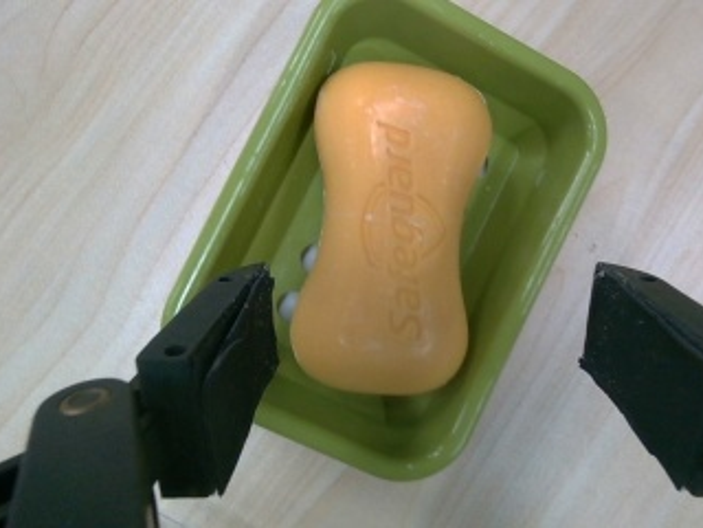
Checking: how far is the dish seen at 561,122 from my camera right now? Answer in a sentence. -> Along the camera's viewing axis, the dish seen at 561,122 is 141 millimetres out.
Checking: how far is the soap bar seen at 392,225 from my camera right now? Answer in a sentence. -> Along the camera's viewing axis, the soap bar seen at 392,225 is 123 millimetres out.
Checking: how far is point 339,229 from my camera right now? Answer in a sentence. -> Along the camera's viewing axis, point 339,229 is 126 millimetres out.
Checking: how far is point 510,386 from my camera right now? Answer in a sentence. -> Along the camera's viewing axis, point 510,386 is 171 millimetres out.
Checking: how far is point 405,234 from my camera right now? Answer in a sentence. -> Along the camera's viewing axis, point 405,234 is 123 millimetres out.
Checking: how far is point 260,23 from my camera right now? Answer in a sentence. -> Along the camera's viewing axis, point 260,23 is 162 millimetres out.
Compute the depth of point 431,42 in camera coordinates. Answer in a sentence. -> By my estimate, point 431,42 is 142 millimetres from the camera.
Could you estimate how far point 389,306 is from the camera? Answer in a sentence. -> Relative to the camera, point 389,306 sits at a depth of 124 millimetres.
